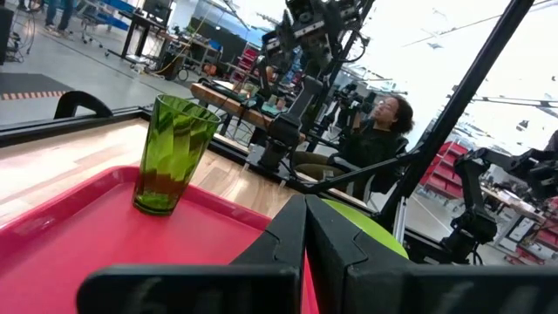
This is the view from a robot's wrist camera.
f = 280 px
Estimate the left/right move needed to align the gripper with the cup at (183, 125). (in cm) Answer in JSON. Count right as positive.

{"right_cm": -13.7}

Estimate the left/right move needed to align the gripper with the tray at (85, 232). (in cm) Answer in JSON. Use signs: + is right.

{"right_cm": -23.3}

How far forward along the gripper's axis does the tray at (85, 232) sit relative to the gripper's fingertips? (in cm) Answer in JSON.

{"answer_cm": 17.4}

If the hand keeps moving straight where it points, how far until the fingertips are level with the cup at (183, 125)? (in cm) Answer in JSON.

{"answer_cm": 26.0}

